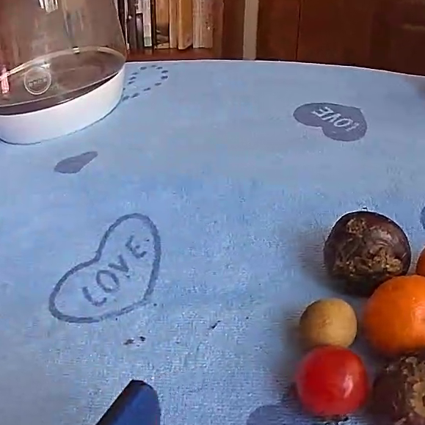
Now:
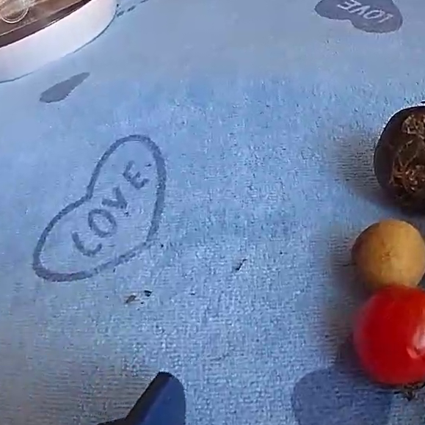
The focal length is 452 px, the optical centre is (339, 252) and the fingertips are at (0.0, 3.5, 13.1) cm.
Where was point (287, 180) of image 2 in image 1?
[255, 263]
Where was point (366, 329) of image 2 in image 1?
[304, 375]
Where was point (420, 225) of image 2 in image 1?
[353, 303]
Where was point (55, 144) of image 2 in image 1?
[68, 212]
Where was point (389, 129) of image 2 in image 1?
[336, 228]
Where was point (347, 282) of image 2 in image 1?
[294, 342]
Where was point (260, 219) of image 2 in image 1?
[233, 291]
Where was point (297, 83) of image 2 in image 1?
[270, 183]
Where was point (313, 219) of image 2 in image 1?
[273, 295]
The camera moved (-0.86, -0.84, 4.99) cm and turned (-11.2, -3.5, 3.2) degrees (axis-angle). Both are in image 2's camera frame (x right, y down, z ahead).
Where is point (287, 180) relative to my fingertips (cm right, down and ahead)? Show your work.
In image 1: (255, 263)
Lens distortion: small
Without the rotation = (255, 263) rotated by (11.2, 3.5, -3.2) degrees = (281, 178)
Disparity in x = 281 - 287 = -6 px, too small to triangulate
Estimated depth ≈ 18.6 cm
Right of the camera = (x - centre x) × depth / focal length = (287 - 339) × 18.6 / 452 = -2.1 cm
Down from the camera = (y - centre y) × depth / focal length = (180 - 252) × 18.6 / 452 = -3.0 cm
Offset = (right, down, depth) - fingertips = (-2.1, -3.0, 18.6) - (0.0, 3.5, 13.1) = (-2.1, -6.5, 5.5) cm
Would closing now pinch that exact spot? no
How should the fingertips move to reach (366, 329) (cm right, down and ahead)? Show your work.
In image 1: (304, 375)
Lens distortion: small
Without the rotation = (304, 375) rotated by (11.2, 3.5, -3.2) degrees = (337, 285)
Disparity in y = 285 - 329 = -44 px
Pixels from centre = 285 - 252 = 33 px
Depth = (focal length × move down - pixels from centre × move ahead) / disparity = (452 × (-0.84) - 33 × 4.99) / (-44) = (-379.68 - 164.67) / (-44) = -544.35 / (-44) = 12.4 cm
Right of the camera = (x - centre x) × depth / focal length = (366 - 339) × 12.4 / 452 = 0.7 cm
Down from the camera = (y - centre y) × depth / focal length = (329 - 252) × 12.4 / 452 = 2.1 cm
Offset = (right, down, depth) - fingertips = (0.7, 2.1, 12.4) - (0.0, 3.5, 13.1) = (0.7, -1.4, -0.7) cm
Would closing now pinch that exact spot? maybe
